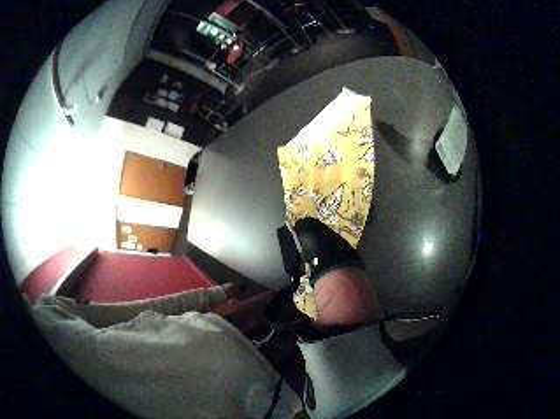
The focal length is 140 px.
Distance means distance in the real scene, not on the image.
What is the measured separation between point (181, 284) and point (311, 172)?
2.207 metres

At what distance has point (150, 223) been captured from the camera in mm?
2505

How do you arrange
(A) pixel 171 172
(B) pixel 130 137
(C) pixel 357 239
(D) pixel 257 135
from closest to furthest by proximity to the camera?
(C) pixel 357 239 < (D) pixel 257 135 < (B) pixel 130 137 < (A) pixel 171 172

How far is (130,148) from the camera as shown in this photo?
1.516m

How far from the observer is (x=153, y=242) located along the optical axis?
2.745 meters

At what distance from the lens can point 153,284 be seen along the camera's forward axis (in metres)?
1.150

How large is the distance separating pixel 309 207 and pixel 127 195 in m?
3.820

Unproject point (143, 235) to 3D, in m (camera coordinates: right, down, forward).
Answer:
(-3.603, 0.820, 2.451)

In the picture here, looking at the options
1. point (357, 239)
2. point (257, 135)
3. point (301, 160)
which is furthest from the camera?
point (257, 135)

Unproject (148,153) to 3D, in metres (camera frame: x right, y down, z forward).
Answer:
(-2.743, -1.197, 1.858)

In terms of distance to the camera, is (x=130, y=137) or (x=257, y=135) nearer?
(x=257, y=135)

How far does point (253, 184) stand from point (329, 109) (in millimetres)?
306

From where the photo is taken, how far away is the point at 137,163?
5.868 feet

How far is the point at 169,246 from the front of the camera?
313.8 centimetres

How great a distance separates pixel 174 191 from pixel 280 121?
3.496 meters

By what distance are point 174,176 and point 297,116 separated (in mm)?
3406

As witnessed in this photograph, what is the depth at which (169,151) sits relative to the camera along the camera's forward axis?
2.181 m

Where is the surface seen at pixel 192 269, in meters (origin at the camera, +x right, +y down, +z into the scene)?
(-1.564, 1.163, 2.070)

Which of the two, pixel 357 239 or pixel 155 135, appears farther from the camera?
pixel 155 135

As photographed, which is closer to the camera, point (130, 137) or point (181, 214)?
point (130, 137)

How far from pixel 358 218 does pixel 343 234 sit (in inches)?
1.57

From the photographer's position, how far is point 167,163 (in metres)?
2.299

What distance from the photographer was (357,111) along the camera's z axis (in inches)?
8.85
